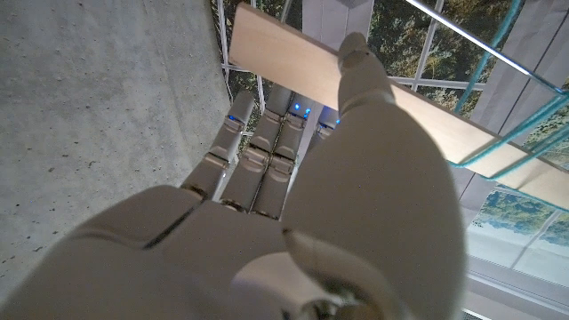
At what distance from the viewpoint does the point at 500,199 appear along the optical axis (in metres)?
0.458

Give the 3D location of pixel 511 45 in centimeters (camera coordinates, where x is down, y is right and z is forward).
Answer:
(-19.4, 38.8, 34.3)

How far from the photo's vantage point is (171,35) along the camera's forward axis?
506 mm

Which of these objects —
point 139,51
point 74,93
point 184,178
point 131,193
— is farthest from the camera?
point 184,178

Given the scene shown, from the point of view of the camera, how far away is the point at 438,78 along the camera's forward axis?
1.331 feet

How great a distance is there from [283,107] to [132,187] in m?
0.541

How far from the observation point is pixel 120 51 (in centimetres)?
42.0

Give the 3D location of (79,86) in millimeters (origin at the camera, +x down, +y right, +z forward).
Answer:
(-141, -397, 377)

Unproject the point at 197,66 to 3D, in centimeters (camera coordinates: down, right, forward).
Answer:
(-28.1, -27.2, 59.6)

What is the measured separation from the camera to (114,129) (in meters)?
0.440

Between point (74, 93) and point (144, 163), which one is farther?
point (144, 163)

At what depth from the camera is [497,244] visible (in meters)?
0.502

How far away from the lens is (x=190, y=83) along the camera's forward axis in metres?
0.587

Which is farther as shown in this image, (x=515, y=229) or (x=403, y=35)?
(x=515, y=229)

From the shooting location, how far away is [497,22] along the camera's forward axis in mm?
338

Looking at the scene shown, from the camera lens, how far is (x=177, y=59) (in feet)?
1.756

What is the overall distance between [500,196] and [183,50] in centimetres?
86.1

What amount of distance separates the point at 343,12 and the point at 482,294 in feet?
2.635

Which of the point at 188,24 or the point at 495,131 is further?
the point at 188,24

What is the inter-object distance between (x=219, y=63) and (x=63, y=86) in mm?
362

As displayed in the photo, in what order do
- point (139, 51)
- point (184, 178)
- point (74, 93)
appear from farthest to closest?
point (184, 178)
point (139, 51)
point (74, 93)

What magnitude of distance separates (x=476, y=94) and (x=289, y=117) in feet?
1.521

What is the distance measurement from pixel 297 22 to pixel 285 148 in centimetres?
45.8
